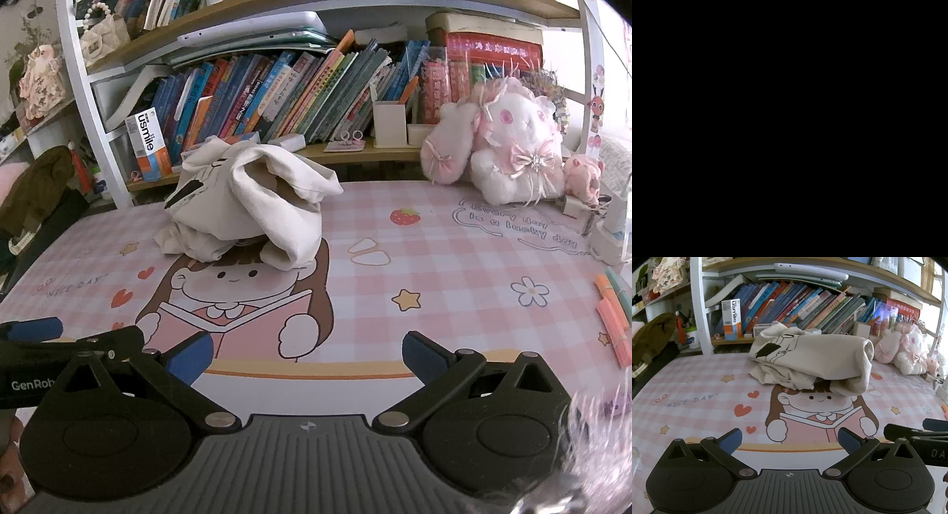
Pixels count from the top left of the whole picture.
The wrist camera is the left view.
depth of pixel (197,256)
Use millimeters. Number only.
315
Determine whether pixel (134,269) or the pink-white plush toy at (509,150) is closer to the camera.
pink-white plush toy at (509,150)
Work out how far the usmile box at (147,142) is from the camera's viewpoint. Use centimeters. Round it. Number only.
47
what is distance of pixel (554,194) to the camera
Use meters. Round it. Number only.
0.29
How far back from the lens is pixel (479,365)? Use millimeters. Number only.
72
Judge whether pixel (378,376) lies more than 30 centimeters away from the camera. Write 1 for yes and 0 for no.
0
